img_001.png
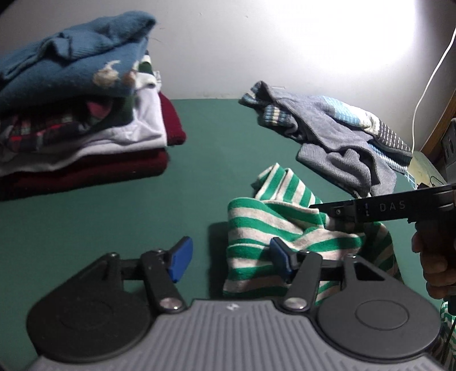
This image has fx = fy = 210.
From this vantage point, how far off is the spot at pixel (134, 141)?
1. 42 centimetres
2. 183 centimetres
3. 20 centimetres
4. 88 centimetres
3.
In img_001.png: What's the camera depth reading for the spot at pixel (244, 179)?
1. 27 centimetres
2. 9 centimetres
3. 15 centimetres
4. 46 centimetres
1.
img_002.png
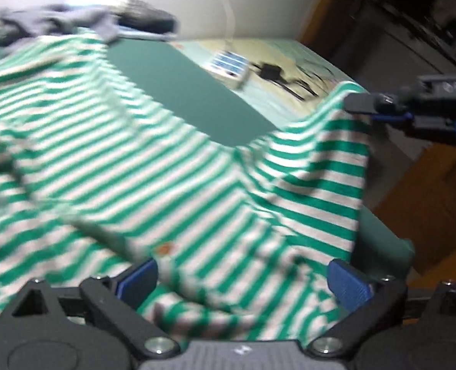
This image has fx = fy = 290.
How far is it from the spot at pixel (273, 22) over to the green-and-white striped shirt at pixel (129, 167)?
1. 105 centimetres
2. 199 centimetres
1.
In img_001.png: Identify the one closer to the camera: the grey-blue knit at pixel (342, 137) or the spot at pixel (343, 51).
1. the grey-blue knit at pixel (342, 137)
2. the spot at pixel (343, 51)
1.
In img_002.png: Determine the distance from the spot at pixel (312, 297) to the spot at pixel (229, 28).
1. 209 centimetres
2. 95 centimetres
2.
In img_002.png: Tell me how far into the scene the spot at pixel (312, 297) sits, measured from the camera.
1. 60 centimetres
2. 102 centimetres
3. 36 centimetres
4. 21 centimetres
4.
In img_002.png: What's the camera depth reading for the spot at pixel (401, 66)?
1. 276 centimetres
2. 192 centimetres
2.
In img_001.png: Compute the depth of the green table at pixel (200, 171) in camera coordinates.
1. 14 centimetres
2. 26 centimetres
2.
